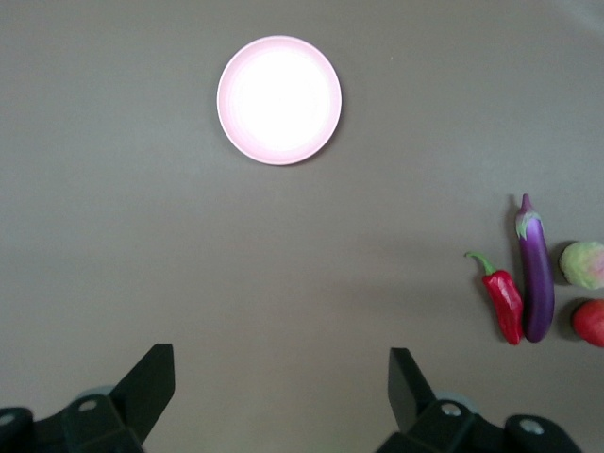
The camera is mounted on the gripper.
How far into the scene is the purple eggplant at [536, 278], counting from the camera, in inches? About 23.4 in from the camera.
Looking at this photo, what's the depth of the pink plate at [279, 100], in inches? It's roughly 23.5 in from the lens.
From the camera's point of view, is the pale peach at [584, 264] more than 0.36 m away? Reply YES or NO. YES
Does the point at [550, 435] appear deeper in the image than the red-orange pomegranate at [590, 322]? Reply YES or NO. NO
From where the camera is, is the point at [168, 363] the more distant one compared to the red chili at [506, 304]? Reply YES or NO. NO
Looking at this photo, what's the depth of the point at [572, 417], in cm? The point at [572, 417] sits about 65.2 cm away.
